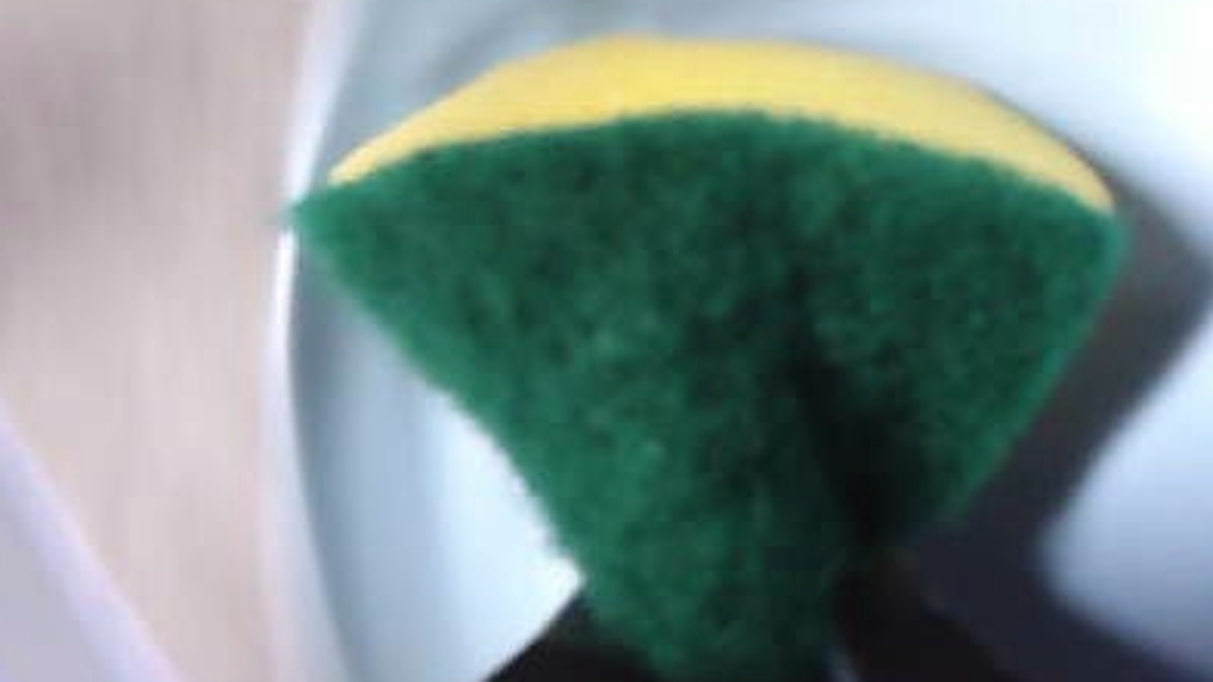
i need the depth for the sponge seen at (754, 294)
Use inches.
3.7 in
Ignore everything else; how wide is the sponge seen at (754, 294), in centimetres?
5.6 cm
